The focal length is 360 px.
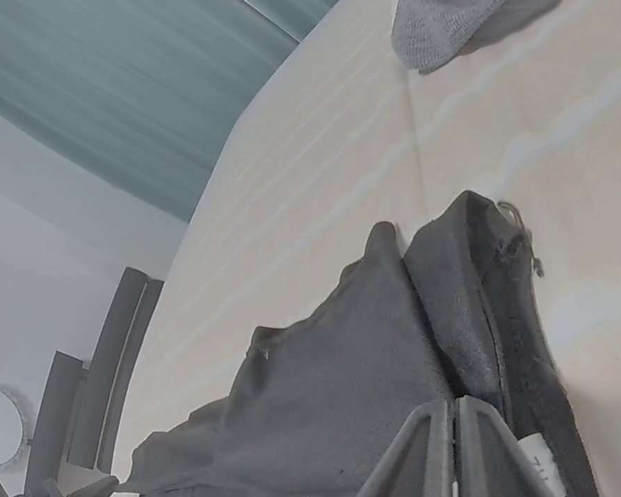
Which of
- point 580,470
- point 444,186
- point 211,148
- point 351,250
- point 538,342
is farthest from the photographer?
point 211,148

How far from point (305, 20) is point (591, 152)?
1.623 metres

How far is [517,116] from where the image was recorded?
5.75 inches

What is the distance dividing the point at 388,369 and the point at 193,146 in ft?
7.540

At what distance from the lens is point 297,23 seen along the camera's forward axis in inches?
57.08

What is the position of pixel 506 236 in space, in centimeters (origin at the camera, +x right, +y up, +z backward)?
(6.8, 0.4, -11.4)

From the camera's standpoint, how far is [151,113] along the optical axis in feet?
6.849

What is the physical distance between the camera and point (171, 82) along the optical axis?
6.181 feet

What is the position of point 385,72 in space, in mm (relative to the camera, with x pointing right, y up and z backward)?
(63, 166, -317)

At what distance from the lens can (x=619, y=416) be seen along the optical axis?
0.069 m

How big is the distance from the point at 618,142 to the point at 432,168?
0.342ft

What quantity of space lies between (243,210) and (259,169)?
3.08 inches

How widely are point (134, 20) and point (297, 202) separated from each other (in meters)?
1.876

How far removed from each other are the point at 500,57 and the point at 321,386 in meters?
0.214

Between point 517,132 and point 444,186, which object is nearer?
point 517,132

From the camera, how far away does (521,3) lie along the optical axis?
156mm

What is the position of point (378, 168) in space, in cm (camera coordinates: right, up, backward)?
(4.5, 5.5, -24.4)

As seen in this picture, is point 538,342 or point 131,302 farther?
point 131,302

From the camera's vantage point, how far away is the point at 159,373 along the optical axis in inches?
25.84

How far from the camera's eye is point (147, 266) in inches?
96.71

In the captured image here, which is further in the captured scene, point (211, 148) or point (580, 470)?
point (211, 148)

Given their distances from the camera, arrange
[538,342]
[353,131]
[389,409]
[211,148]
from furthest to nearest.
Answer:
1. [211,148]
2. [353,131]
3. [389,409]
4. [538,342]

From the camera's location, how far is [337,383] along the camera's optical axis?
17.7cm
